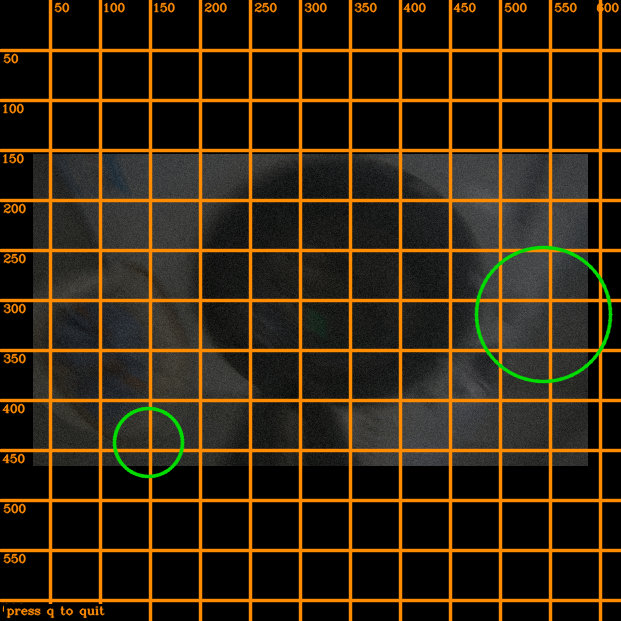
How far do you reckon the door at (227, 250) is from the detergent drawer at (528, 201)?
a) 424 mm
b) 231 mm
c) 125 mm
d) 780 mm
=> a
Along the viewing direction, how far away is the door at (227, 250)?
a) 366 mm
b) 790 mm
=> a
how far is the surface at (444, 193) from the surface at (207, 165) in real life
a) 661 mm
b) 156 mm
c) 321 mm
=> c
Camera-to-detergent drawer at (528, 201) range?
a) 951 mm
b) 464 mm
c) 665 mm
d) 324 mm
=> d
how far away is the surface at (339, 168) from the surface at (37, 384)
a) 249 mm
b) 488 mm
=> b
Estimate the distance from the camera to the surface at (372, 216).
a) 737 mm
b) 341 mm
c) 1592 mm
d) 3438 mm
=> b
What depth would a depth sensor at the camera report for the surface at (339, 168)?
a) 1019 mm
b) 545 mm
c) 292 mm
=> c
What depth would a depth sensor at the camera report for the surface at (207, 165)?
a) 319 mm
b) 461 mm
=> a
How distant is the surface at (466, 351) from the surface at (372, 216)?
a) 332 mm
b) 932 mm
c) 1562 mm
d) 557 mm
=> a
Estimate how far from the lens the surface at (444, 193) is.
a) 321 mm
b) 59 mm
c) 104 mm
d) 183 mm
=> a
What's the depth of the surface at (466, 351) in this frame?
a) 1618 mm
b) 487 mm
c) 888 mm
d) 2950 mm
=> b
